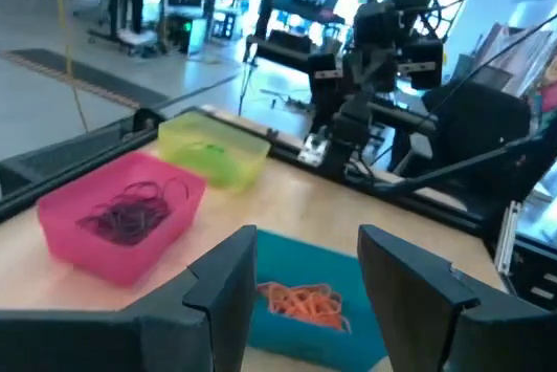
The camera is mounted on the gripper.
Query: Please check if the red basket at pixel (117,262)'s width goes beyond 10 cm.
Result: Yes
